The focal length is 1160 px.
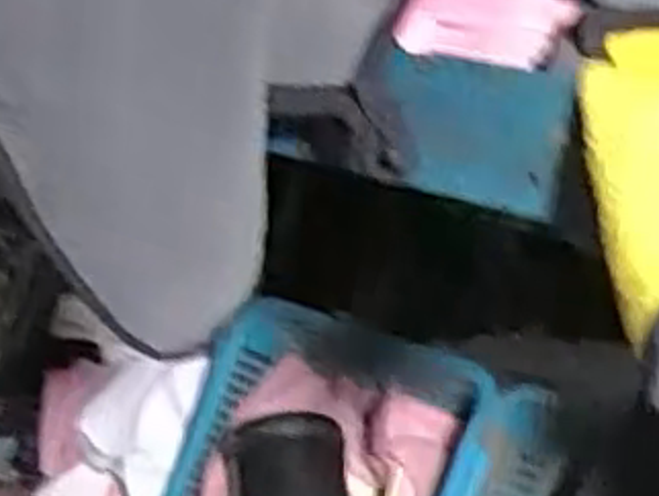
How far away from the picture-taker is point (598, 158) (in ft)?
0.928

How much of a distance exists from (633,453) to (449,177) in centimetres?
44.9

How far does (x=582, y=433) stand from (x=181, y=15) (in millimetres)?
481

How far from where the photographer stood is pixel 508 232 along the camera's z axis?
3.851 feet

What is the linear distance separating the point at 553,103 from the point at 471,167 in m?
0.034

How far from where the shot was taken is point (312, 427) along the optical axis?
0.800 meters

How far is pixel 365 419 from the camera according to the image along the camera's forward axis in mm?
878

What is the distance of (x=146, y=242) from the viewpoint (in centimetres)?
35.0

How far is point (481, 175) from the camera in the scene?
0.327 m

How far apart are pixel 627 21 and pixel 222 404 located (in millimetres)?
652

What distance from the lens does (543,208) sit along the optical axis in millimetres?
325

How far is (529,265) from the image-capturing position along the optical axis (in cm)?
117.6

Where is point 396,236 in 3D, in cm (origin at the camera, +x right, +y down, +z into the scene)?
(7.2, -1.2, 125.1)

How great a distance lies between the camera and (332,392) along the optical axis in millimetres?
896

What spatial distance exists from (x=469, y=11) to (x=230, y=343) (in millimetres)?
586

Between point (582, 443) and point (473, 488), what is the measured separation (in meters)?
0.082

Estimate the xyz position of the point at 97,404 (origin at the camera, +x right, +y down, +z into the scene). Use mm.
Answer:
(-185, 126, 949)

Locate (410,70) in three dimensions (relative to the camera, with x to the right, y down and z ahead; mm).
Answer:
(22, -48, 321)
